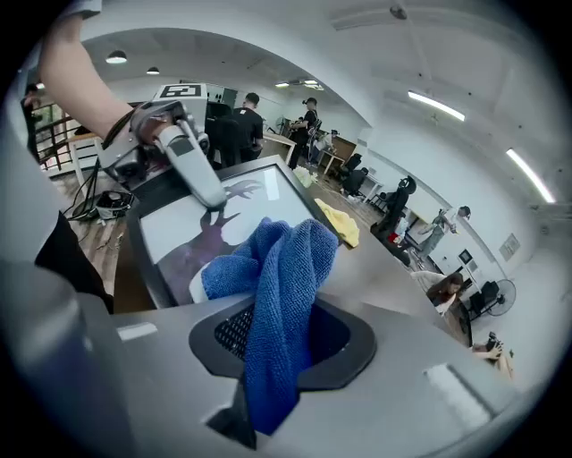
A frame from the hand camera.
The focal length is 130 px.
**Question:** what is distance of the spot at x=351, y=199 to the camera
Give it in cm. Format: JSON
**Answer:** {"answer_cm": 329.1}

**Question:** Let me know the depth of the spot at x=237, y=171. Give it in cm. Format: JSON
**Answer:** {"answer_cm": 14.5}

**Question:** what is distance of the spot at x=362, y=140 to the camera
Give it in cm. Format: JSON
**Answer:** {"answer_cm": 360.8}

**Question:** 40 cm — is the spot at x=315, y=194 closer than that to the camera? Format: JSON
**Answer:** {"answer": false}

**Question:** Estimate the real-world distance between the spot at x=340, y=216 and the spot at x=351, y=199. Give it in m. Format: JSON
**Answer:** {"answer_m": 3.238}

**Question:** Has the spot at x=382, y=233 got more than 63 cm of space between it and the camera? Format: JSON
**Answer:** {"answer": true}

